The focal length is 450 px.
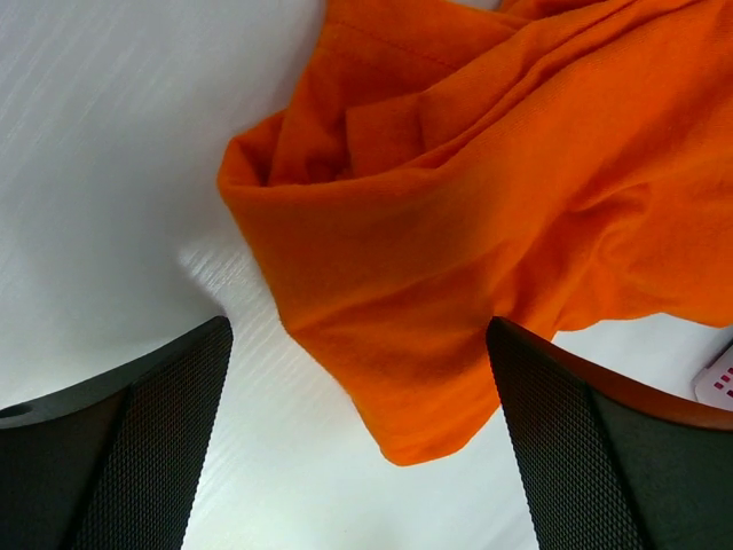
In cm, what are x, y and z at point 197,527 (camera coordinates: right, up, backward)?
(-7.5, -11.1, -19.7)

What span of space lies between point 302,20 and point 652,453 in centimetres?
12.1

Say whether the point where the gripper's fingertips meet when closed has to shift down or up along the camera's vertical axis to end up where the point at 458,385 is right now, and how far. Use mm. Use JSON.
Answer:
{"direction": "down", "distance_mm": 20}

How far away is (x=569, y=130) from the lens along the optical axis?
0.123 metres

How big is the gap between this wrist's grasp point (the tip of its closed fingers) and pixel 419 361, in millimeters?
24

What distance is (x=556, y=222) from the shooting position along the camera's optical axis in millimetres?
157

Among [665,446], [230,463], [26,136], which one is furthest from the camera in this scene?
[230,463]

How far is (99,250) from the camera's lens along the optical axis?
0.390 ft

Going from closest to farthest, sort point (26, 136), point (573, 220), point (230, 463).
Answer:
point (26, 136) < point (573, 220) < point (230, 463)

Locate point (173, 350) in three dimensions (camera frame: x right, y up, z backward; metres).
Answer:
(-0.051, -0.019, -0.117)

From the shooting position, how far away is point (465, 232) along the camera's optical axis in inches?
4.83

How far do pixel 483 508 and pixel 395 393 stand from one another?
0.266 metres

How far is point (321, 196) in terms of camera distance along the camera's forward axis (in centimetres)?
10.9

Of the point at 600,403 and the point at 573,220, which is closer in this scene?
the point at 600,403

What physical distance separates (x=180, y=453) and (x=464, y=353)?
0.093 metres

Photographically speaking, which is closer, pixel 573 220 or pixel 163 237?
pixel 163 237

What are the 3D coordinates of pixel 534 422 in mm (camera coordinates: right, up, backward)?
(44, -38, -118)

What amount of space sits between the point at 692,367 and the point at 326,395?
0.429 meters

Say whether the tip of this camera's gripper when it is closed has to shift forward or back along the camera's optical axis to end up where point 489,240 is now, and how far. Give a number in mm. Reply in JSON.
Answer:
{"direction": "back", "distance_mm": 20}

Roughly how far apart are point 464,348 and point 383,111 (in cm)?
8.2

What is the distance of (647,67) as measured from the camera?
0.419ft

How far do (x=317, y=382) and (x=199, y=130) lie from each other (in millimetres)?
111

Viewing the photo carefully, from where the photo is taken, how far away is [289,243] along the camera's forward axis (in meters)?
0.119

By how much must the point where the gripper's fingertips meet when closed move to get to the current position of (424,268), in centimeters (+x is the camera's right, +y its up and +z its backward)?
(1.9, 2.1, 2.1)

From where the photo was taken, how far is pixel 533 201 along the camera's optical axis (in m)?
0.131

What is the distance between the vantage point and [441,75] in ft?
0.400

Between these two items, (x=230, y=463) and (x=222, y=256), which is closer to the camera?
(x=222, y=256)
